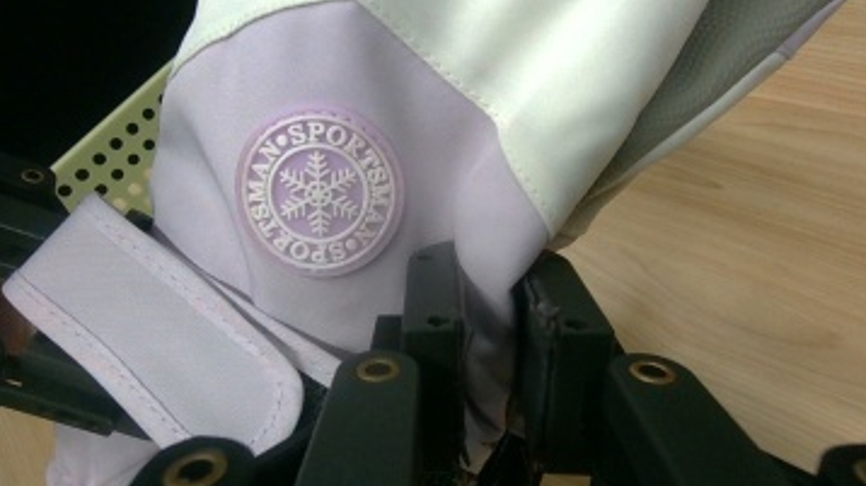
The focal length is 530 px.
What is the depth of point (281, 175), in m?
0.09
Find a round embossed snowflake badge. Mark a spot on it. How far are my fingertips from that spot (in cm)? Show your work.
Where the fingertips would meet: at (473, 296), depth ~ 11.2 cm
Round embossed snowflake badge: at (320, 180), depth ~ 9.3 cm
Forward = object depth - fingertip depth = 9.3 - 11.2 = -1.9 cm
Right of the fingertips ~ -2.9 cm
Down from the fingertips ~ -2.2 cm
Distance = sqrt(forward**2 + right**2 + down**2) = sqrt((-1.9)**2 + (-2.9)**2 + (-2.2)**2) = 4.1 cm
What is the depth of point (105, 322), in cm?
10.9
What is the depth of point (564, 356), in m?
0.08
